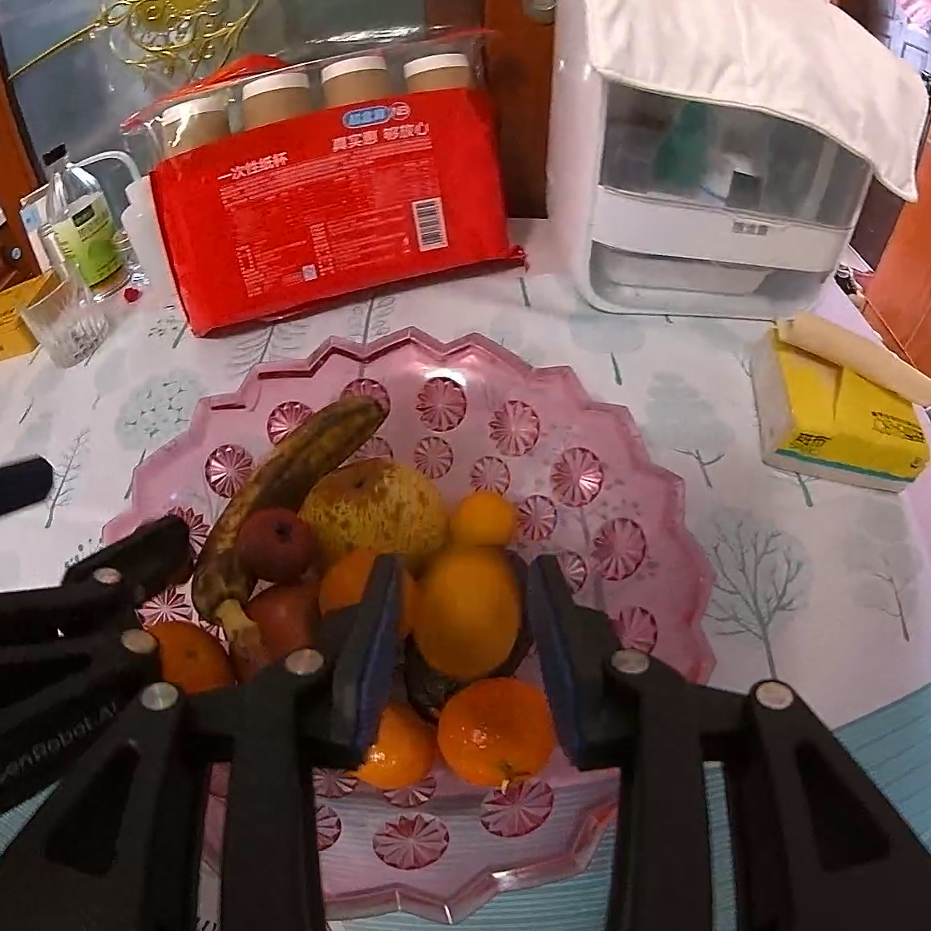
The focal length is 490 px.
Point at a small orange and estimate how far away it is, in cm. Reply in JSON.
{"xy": [483, 520], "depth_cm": 22.9}
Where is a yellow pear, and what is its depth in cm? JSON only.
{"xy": [375, 502], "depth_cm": 21.0}
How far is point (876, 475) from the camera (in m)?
0.257
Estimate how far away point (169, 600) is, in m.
0.201
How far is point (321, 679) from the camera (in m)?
0.073
